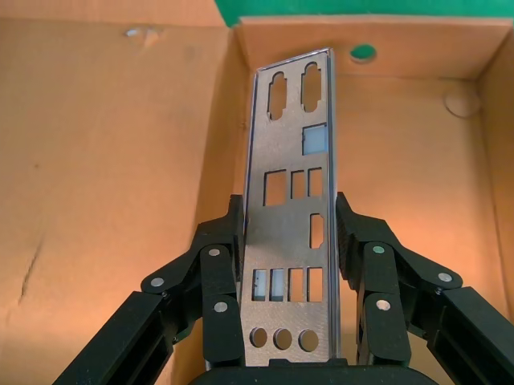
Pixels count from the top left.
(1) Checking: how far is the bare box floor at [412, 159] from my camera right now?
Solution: Roughly 23.8 cm.
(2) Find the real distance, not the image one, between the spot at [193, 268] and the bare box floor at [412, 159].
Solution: Roughly 18.3 cm in a straight line.
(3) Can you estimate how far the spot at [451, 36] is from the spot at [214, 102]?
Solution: approx 15.9 cm
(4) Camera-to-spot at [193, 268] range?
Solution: Close to 11.7 cm.
